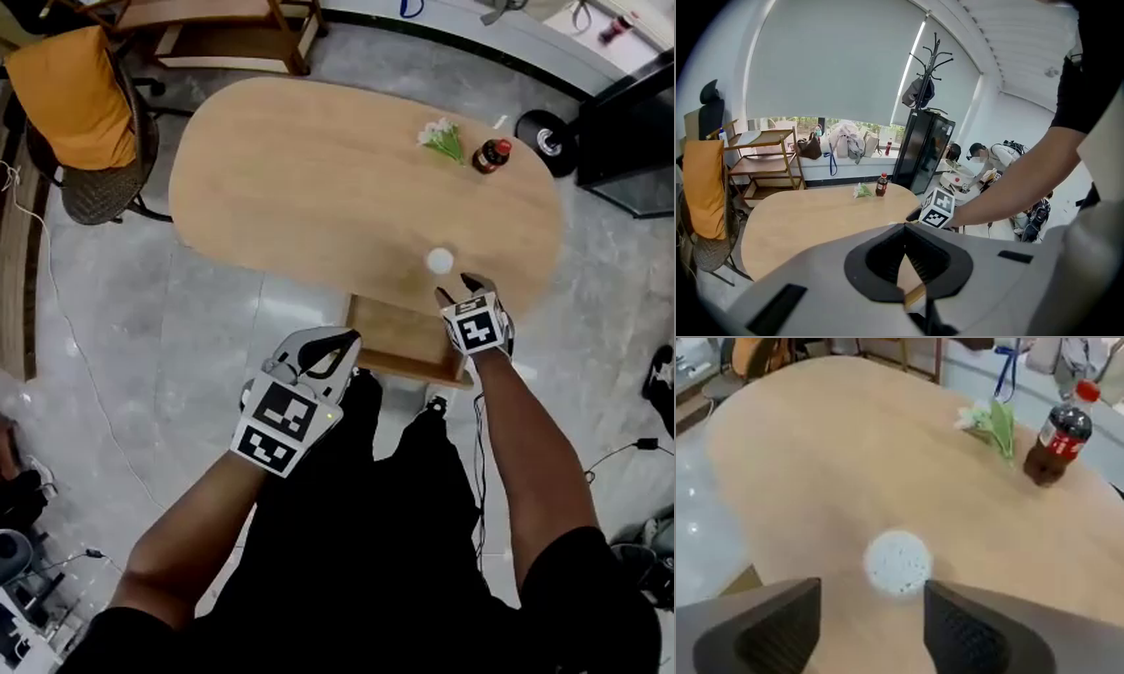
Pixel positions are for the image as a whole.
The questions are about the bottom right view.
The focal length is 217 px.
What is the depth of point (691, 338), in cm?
219.4
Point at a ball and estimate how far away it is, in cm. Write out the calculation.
Pixel: (900, 562)
Edges: (883, 593), (913, 534)
Apparent span = sqrt((913 - 883)^2 + (593 - 534)^2) = 66 px
Physical span ≈ 5.6 cm
Depth = focal length * physical span / apparent span = 217 * 5.6 / 66 = 18.4 cm
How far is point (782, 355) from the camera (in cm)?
80.3
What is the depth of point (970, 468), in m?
0.319
